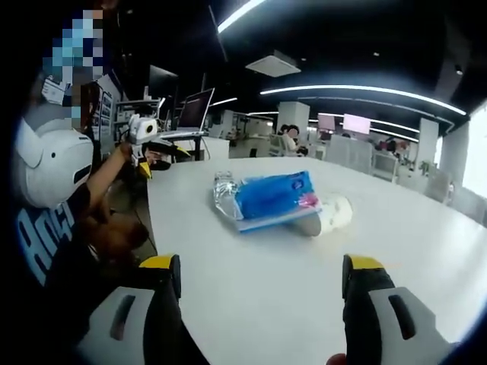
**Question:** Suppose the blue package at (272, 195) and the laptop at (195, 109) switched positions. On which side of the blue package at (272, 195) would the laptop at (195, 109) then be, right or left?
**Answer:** Right.

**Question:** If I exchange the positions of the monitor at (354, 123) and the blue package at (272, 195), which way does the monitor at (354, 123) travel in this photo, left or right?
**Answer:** Left.

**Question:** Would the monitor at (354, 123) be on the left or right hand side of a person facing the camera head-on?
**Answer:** Left.

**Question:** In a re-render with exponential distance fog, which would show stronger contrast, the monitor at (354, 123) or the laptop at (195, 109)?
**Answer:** The laptop.

